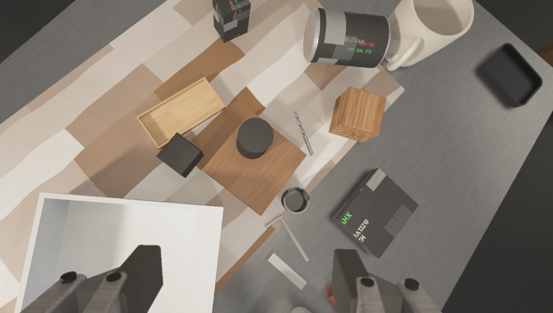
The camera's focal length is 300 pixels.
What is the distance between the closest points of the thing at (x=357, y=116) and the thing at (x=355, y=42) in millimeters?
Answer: Around 43 millimetres
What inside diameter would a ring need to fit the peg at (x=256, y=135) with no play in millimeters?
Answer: Around 43 millimetres
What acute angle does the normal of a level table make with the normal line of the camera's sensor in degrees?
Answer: Around 13 degrees
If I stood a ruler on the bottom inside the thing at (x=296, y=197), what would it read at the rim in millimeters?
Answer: Around 24 millimetres
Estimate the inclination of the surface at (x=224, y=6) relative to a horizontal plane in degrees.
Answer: Around 1 degree
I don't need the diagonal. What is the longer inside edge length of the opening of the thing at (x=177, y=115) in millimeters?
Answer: Around 105 millimetres
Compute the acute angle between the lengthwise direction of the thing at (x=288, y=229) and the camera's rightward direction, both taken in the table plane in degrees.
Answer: Around 57 degrees
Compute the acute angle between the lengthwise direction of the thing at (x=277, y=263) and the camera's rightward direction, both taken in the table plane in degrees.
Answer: Around 41 degrees
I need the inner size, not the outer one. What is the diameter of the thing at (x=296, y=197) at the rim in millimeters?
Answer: Around 32 millimetres
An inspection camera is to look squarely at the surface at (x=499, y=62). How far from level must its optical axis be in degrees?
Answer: Around 90 degrees
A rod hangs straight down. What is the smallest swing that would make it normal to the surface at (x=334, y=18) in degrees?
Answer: Around 10 degrees
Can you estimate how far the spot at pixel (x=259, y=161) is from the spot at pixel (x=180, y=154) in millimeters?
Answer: Around 104 millimetres
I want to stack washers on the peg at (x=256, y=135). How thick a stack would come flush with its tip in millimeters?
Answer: Around 55 millimetres
